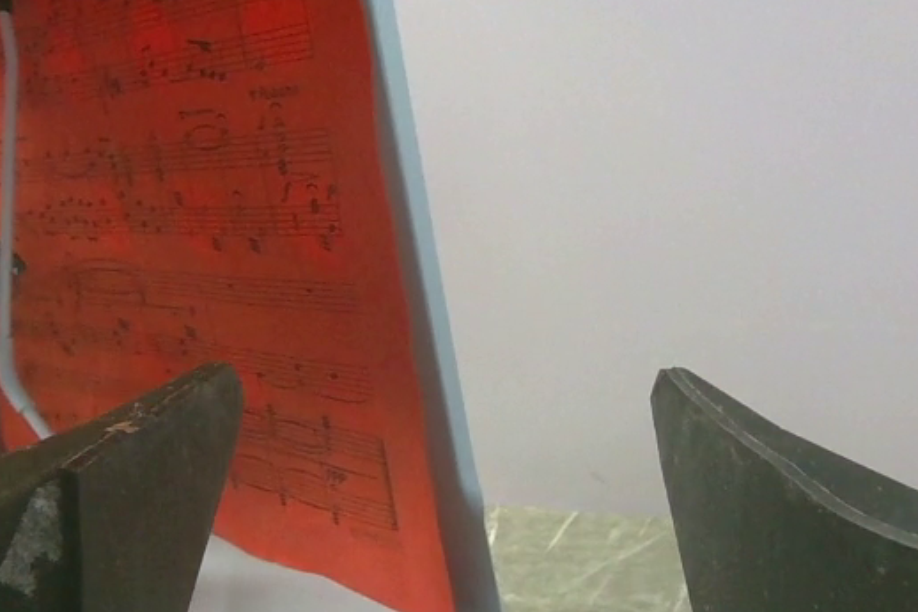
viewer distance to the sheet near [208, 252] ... 19.5 cm.
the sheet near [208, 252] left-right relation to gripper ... Left.
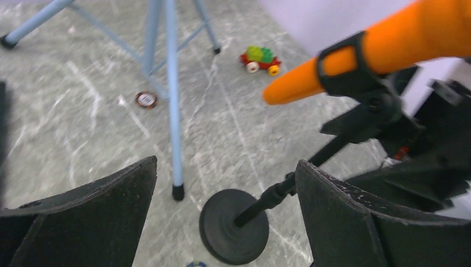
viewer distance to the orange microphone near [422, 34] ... 13.2 cm.
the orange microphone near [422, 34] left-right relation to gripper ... Right.
